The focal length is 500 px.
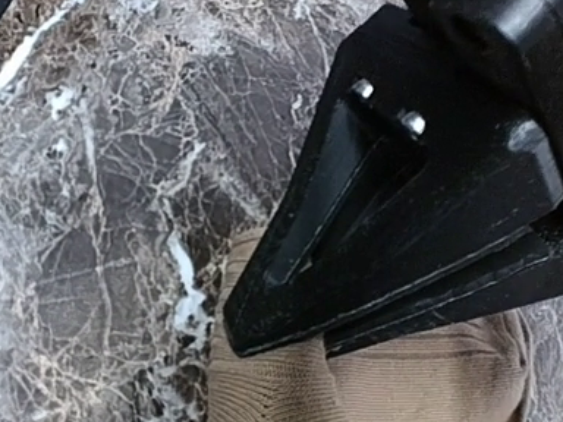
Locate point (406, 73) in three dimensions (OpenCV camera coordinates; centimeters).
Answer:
(2.6, -2.8, 10.0)

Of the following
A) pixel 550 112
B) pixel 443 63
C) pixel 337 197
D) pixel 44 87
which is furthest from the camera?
pixel 44 87

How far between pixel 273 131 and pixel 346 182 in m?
0.07

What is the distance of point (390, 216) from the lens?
0.09 m

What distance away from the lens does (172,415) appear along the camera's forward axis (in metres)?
0.12

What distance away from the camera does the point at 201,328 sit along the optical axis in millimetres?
130

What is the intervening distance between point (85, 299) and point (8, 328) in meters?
0.02

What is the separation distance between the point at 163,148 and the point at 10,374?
0.262 ft

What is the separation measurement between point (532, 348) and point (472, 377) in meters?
0.05

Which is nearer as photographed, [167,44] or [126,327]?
[126,327]

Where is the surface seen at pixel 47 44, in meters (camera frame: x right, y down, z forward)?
(-0.076, -0.056, 0.147)

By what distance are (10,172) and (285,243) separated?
0.08 metres

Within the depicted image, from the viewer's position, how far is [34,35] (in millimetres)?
146

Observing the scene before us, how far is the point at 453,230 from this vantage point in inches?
3.32

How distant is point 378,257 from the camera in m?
0.09

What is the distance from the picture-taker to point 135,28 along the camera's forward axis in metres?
0.17

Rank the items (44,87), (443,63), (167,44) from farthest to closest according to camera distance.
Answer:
(167,44), (44,87), (443,63)

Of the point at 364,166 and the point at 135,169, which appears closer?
the point at 364,166

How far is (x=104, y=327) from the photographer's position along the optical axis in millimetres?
118

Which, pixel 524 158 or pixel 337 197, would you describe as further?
pixel 337 197

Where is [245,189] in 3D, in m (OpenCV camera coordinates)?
(-0.011, -0.007, 0.157)

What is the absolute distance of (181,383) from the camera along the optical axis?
0.397 ft

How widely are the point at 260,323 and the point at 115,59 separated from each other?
0.338ft
